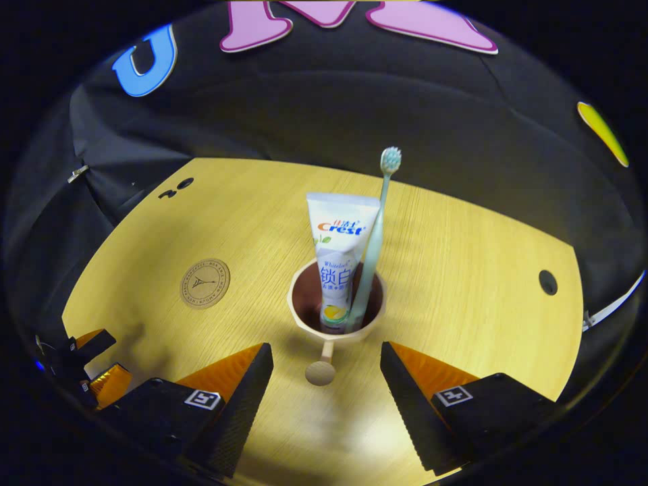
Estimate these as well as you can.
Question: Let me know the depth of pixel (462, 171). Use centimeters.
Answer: The depth is 28.6 centimeters.

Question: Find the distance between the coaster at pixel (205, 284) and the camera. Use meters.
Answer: The camera is 0.283 meters from the coaster at pixel (205, 284).

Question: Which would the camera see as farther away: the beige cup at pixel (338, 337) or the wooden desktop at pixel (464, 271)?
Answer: The wooden desktop, it's more distant.

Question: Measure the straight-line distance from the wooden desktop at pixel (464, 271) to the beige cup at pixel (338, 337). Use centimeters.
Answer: Roughly 22.1 centimeters in a straight line.

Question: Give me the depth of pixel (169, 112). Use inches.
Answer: Maybe 13.1 inches.

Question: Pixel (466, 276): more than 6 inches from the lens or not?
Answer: yes

